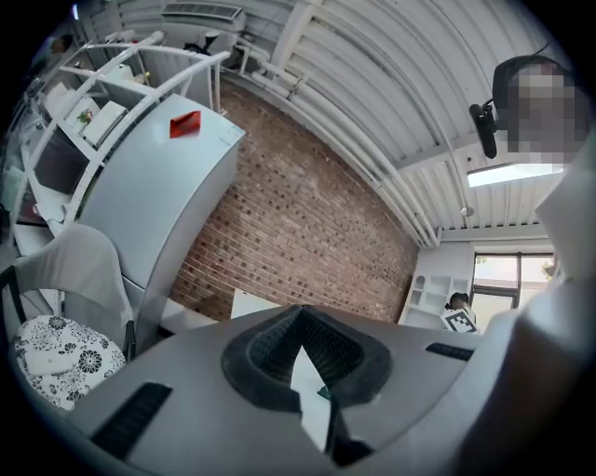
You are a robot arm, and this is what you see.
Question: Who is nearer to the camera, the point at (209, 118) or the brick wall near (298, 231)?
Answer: the point at (209, 118)

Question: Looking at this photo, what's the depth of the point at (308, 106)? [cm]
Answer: about 113.4 cm

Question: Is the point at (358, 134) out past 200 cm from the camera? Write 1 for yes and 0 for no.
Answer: 0

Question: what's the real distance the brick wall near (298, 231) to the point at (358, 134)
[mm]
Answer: about 1201 mm

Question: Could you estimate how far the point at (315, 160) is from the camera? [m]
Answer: about 1.483 m

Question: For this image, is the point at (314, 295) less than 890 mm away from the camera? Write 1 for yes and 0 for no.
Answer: 0

